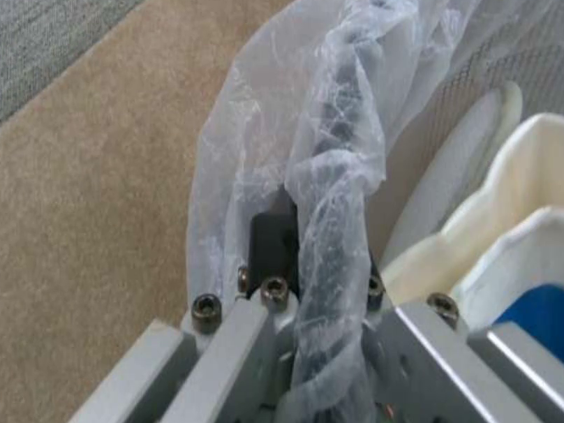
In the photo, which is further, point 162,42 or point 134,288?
point 162,42

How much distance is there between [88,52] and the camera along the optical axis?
49.1 centimetres

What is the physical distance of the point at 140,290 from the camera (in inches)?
14.54

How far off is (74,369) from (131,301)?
7.1 centimetres

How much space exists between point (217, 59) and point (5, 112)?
0.975 feet

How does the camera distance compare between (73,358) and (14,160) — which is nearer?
(73,358)

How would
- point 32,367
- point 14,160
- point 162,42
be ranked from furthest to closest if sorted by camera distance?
point 162,42 → point 14,160 → point 32,367

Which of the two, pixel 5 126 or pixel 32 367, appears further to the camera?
pixel 5 126

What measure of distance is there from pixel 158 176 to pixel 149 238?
69 mm

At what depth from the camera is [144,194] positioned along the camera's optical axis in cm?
41.7

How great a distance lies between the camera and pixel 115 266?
372 millimetres

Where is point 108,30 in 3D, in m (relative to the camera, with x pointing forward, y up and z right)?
(0.519, 0.214, -0.273)

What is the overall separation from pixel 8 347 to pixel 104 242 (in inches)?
4.54

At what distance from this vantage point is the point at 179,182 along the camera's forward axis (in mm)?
437

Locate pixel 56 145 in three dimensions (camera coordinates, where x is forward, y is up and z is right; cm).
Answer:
(41.6, 6.3, -28.6)

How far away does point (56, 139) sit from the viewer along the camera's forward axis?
0.419m

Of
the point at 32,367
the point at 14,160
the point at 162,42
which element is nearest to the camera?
the point at 32,367

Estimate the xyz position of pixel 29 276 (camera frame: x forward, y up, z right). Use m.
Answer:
(0.346, -0.052, -0.268)

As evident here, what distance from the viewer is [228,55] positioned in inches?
21.87

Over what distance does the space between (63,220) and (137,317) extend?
0.414 feet

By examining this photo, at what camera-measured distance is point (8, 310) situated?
1.074ft

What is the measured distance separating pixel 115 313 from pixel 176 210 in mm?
115

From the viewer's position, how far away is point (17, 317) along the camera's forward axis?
12.87 inches
